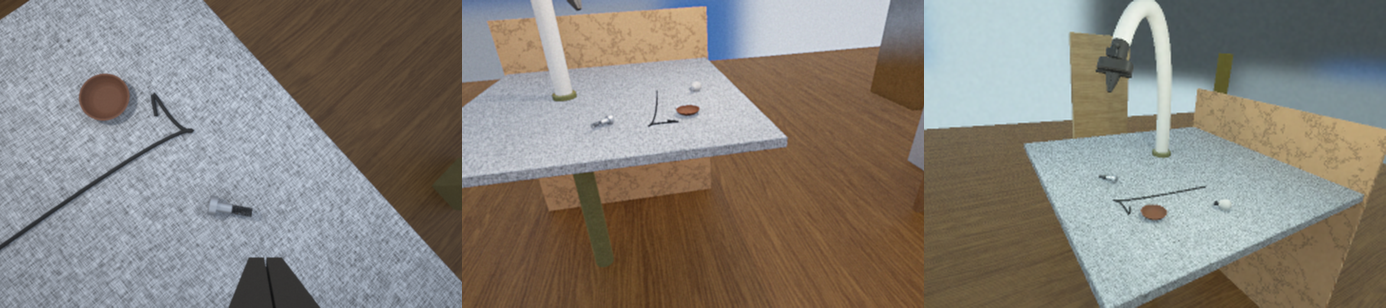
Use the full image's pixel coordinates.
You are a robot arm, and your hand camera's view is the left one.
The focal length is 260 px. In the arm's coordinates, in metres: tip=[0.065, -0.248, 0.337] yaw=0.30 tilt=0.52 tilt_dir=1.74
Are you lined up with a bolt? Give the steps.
Bolt: at (227, 208)
Where the gripper would land: (230, 209)
Gap right in the picture ~ -0.005 m
Gap up in the picture ~ 0.001 m
Picture right, in the arm's axes = (cos(yaw), sin(yaw)) = (cos(0.30), sin(0.30)) = (0.955, 0.296)
Picture up, in the arm's axes = (-sin(yaw), cos(yaw)) = (-0.296, 0.955)
Move = gap right * picture right + gap up * picture up = -0.005 * (0.955, 0.296) + 0.001 * (-0.296, 0.955) = (-0.005, -0.001) m
Goal = tip + move = (0.065, -0.248) + (-0.005, -0.001) = (0.060, -0.249) m
Distance to move = sqrt((-0.005)**2 + (-0.001)**2) = 0.005 m
Lined up (within 0.02 m)? 0.005 < 0.02, so yes
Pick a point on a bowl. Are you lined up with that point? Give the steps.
Bowl: at (104, 97)
Where the gripper would land: (230, 209)
Gap right in the picture ~ -0.206 m
Gap up in the picture ~ 0.180 m
Picture right, in the arm's axes = (cos(yaw), sin(yaw)) = (cos(0.30), sin(0.30)) = (0.955, 0.296)
Picture up, in the arm's axes = (-sin(yaw), cos(yaw)) = (-0.296, 0.955)
Move = gap right * picture right + gap up * picture up = -0.206 * (0.955, 0.296) + 0.180 * (-0.296, 0.955) = (-0.250, 0.111) m
Goal = tip + move = (0.065, -0.248) + (-0.250, 0.111) = (-0.185, -0.137) m
Distance to move = sqrt((-0.250)**2 + 0.111**2) = 0.274 m
Lined up (within 0.02 m)? 0.274 >= 0.02, so no
